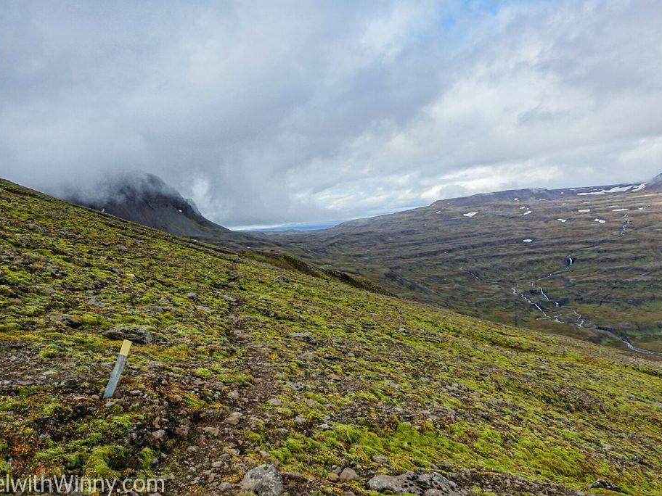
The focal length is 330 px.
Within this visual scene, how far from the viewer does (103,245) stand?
102 ft

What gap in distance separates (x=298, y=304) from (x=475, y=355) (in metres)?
18.1

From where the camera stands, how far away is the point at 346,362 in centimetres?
2014

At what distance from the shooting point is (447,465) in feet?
38.8

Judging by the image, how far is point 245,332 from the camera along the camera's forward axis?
2089 cm

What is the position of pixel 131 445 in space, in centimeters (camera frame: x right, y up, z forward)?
(-519, -514, 837)

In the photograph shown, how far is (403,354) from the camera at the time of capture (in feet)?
85.4

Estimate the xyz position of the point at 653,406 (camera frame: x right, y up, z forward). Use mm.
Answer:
(29643, -14652, 31258)

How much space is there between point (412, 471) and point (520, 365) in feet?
93.8

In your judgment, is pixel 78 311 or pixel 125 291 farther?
pixel 125 291

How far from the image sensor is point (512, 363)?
3311 cm

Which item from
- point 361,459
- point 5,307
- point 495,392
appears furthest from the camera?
point 495,392

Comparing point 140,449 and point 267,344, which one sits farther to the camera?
point 267,344

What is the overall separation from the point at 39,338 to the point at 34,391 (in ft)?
12.7

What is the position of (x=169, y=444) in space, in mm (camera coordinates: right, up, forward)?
(-4527, -5508, 9060)

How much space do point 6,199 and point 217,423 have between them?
142ft

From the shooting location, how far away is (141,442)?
8.62 metres

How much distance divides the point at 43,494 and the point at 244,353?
35.6 ft

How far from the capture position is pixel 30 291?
1544 cm

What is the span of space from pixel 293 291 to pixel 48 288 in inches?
967

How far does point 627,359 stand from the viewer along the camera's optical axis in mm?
58293

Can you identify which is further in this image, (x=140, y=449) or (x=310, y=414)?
(x=310, y=414)

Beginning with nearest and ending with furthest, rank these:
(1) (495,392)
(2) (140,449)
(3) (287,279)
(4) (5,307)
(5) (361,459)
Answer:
(2) (140,449) < (5) (361,459) < (4) (5,307) < (1) (495,392) < (3) (287,279)
